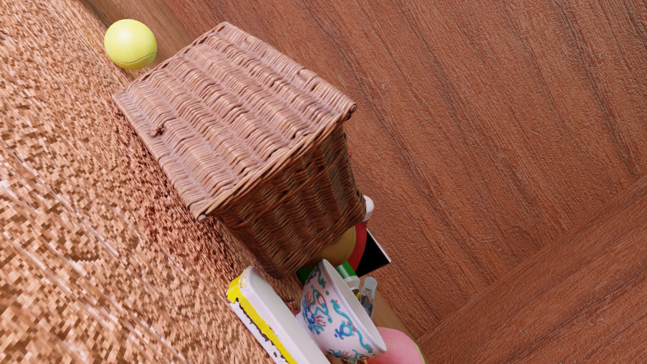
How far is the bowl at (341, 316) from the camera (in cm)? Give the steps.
Edges: (314, 268), (379, 355)
Actual span: about 14.5 cm
Span in the image = sqrt((379 - 314)^2 + (355 - 268)^2) = 109 px
Focal length: about 460 px
Depth = focal length * actual span / span in the image = 460 * 14.5 / 109 = 61.2 cm
